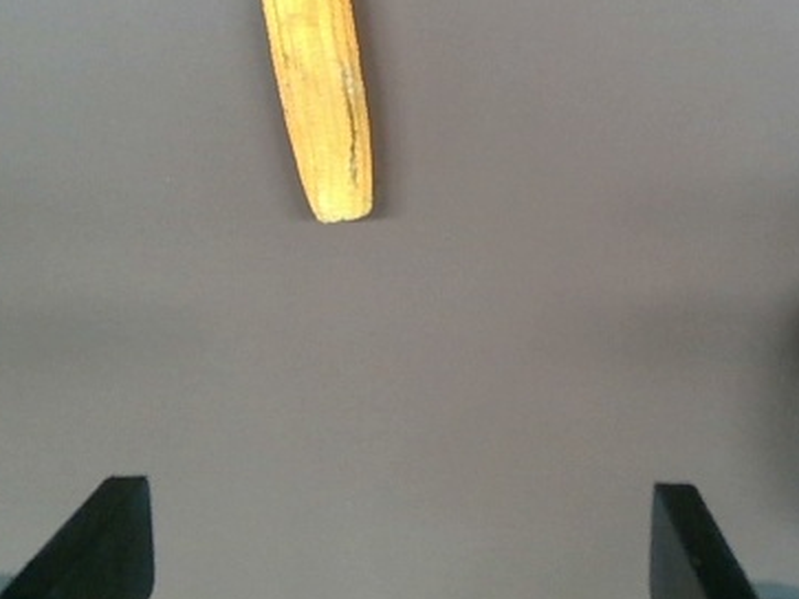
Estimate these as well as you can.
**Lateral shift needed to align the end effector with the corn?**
7.3 cm left

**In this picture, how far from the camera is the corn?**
47.9 cm

